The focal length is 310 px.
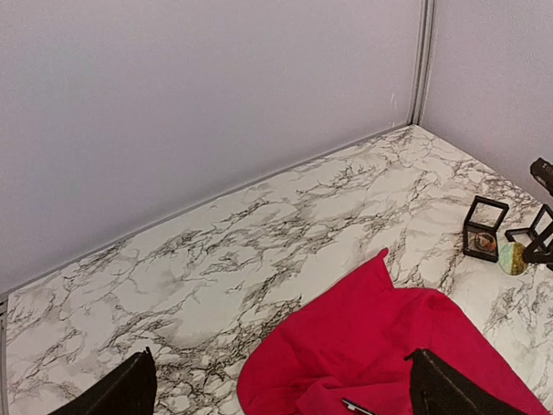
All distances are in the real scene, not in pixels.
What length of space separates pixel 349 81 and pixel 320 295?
19.40 inches

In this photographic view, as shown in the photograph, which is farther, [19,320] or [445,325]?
[19,320]

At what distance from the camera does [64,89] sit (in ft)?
1.239

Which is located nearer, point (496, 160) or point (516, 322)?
point (516, 322)

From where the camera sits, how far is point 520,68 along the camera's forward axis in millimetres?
503

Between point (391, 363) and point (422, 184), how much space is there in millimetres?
410

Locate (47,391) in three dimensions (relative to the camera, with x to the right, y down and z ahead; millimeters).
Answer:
(-340, 271, 312)

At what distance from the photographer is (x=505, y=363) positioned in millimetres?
304

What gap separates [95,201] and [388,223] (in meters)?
0.538

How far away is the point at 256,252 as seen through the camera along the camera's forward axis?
1.656 feet

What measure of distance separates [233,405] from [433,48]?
2.993ft

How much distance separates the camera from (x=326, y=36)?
564 millimetres

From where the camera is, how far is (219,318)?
0.414 meters

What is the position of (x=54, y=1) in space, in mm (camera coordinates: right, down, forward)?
(-321, -299, 296)

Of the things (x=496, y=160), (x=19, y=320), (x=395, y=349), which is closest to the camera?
(x=395, y=349)

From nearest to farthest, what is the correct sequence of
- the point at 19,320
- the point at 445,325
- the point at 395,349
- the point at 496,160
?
the point at 395,349 < the point at 445,325 < the point at 19,320 < the point at 496,160

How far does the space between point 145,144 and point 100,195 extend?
0.419ft

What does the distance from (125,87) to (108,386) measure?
48.2 centimetres

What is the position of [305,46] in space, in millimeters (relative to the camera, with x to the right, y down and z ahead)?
(57, -320, 558)

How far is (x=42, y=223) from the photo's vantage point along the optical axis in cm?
46.0

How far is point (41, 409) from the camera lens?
28.9cm

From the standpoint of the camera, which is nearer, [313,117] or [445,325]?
[445,325]

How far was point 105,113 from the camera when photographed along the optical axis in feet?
1.433
